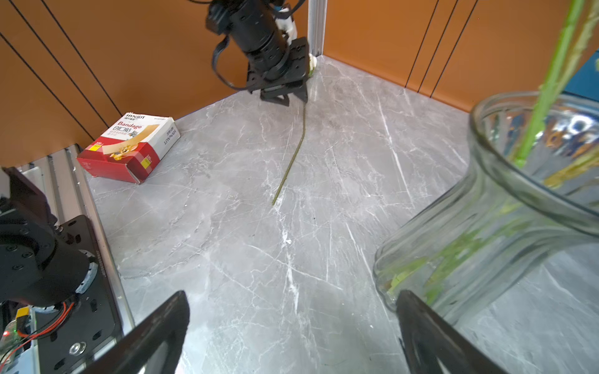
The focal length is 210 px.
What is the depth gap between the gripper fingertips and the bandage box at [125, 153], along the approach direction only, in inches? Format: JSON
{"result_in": 11.3}

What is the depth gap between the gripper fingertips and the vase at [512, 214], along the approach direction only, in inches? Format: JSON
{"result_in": 1.1}

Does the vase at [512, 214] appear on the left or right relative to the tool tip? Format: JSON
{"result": "right"}

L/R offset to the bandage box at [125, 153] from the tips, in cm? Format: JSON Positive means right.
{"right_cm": -28.4}

